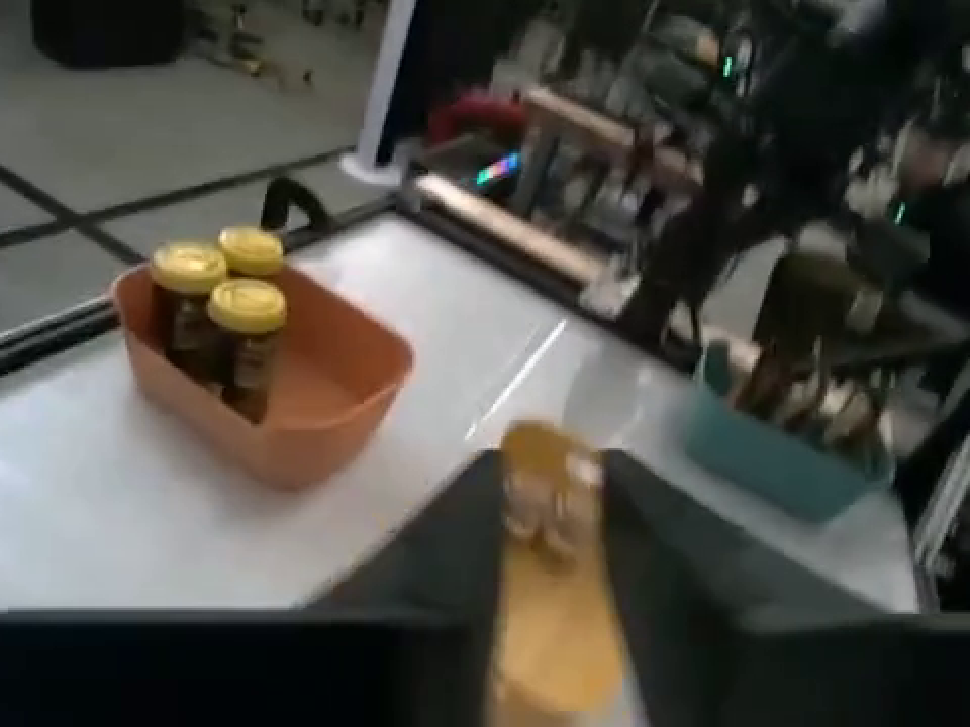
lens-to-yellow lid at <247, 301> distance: 0.446m
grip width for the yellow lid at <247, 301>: 0.049m
